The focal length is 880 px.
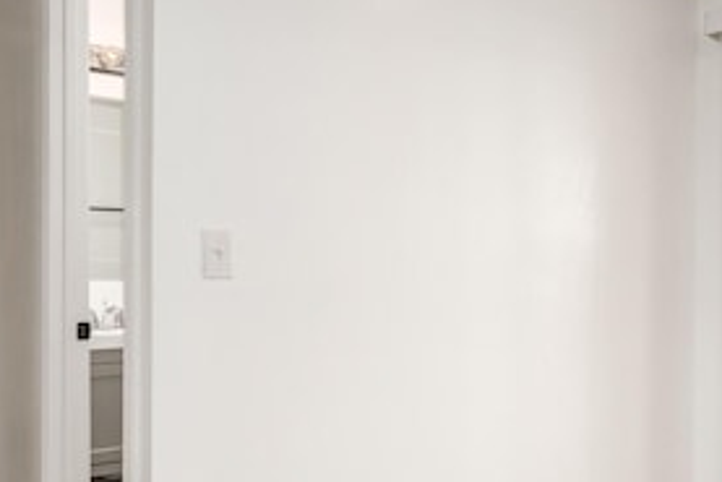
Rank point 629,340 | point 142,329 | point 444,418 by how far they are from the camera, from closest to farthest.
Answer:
point 142,329 → point 444,418 → point 629,340

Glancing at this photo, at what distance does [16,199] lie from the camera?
11.4ft

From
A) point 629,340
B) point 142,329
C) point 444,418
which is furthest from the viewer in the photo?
point 629,340

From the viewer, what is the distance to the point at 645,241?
142 inches

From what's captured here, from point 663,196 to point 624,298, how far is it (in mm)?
514

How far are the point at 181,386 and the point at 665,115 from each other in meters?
2.41

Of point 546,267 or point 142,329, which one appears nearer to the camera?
point 142,329

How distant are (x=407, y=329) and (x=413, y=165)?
53cm

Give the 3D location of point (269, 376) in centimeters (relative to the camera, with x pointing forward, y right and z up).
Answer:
(256, -25, -39)

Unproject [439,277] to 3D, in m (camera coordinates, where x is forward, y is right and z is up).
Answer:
(2.95, 0.27, -0.12)

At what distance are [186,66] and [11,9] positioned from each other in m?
1.44

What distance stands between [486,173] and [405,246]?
1.47 feet

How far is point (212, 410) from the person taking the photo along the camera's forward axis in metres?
2.46

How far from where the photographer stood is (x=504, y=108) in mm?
3148

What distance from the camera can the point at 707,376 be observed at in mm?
3761

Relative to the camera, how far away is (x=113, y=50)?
4.31 metres

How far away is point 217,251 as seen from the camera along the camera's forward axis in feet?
8.11

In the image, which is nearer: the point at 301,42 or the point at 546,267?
the point at 301,42

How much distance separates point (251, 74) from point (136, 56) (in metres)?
0.30

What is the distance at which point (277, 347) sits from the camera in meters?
2.58

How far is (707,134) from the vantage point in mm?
3809

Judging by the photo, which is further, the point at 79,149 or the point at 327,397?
the point at 79,149

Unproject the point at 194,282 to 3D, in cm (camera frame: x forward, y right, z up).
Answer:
(243, -43, -11)
